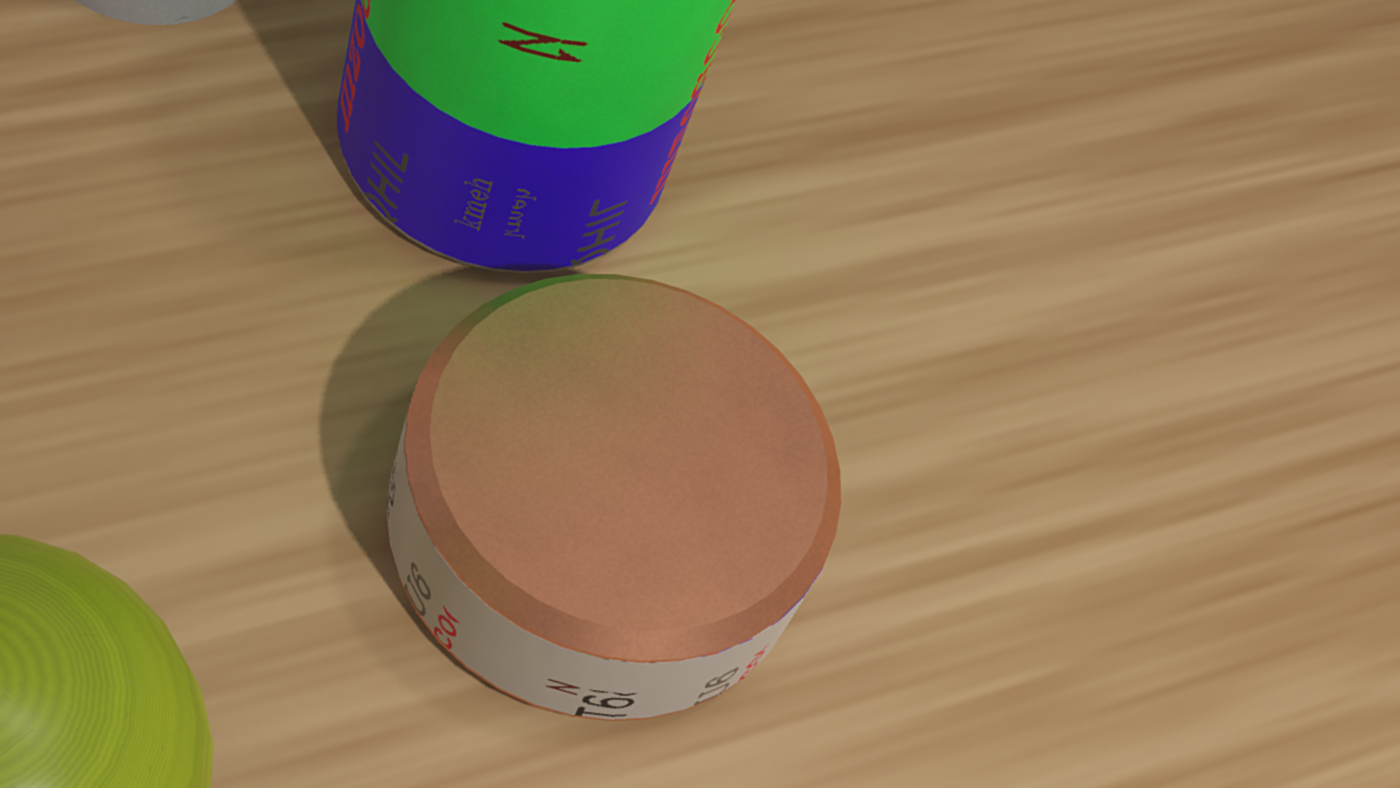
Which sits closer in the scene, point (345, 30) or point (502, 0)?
point (502, 0)

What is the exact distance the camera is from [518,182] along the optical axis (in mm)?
447

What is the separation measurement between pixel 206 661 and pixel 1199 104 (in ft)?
0.943

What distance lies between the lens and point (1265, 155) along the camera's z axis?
0.554 m

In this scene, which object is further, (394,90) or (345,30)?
(345,30)

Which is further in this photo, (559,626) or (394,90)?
(394,90)

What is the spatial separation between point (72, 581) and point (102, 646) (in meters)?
0.013

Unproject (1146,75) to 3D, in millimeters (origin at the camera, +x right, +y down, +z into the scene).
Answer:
(112, -80, 559)

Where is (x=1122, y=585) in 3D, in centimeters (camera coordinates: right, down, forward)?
(9.0, 4.1, 47.4)

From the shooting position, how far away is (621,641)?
1.313 ft

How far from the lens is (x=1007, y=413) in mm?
491

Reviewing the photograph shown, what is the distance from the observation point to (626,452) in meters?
0.420

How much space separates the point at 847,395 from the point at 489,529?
0.357ft

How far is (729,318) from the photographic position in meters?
0.442

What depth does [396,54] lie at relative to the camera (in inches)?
17.12

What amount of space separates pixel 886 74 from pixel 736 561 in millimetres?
169

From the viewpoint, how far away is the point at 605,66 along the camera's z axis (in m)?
0.419
